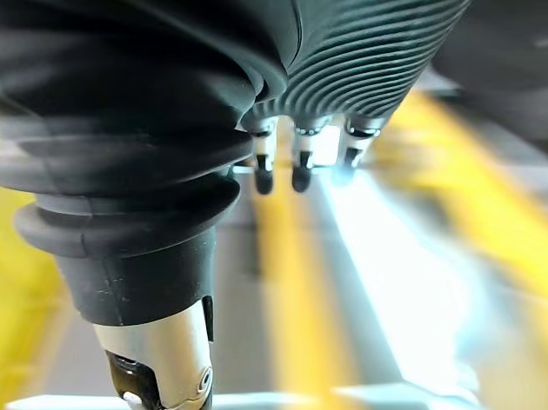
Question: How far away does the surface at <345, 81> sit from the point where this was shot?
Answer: 94 millimeters

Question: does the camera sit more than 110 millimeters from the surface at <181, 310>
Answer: no

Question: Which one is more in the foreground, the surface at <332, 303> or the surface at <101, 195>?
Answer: the surface at <101, 195>

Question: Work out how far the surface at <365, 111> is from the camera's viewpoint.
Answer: 115 millimeters

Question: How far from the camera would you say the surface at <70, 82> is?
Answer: 45 millimeters

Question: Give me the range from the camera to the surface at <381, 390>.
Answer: 364 millimeters

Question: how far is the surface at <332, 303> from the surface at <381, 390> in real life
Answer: 133 millimeters

